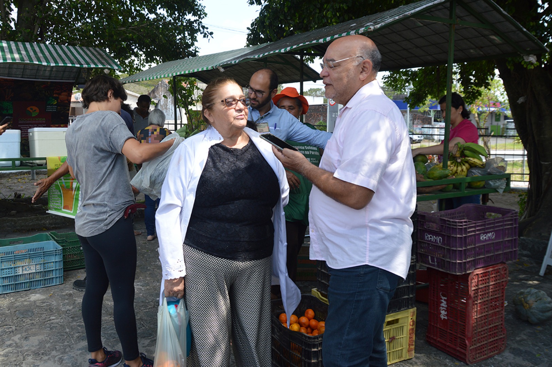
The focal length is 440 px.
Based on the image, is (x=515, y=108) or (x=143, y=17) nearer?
(x=515, y=108)

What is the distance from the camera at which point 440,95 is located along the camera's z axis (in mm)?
9023

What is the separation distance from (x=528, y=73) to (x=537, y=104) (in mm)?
459

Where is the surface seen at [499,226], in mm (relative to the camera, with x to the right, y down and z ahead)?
(1677, 322, 3277)

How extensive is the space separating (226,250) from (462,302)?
1.93m

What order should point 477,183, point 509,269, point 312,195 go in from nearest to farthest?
point 312,195, point 477,183, point 509,269

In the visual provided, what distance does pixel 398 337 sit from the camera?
3.24 metres

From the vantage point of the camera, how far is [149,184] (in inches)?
132

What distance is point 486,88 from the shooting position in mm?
9086

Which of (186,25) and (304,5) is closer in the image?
(304,5)

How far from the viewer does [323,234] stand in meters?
2.08

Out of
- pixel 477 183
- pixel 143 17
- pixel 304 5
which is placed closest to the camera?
pixel 477 183

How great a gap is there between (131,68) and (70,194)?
10338 mm

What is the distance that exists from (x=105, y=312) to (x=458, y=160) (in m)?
3.71

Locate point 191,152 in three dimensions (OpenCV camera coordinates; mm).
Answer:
(-453, -168, 2334)

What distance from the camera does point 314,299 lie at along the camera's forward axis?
325 centimetres

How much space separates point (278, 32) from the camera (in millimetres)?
8977

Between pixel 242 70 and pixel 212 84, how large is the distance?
7.21 m

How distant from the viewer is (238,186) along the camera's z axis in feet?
7.67

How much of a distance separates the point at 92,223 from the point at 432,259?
2409 millimetres

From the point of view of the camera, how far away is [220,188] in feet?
7.59

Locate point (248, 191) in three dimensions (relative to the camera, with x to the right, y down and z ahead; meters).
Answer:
(-0.15, 0.04, 2.37)
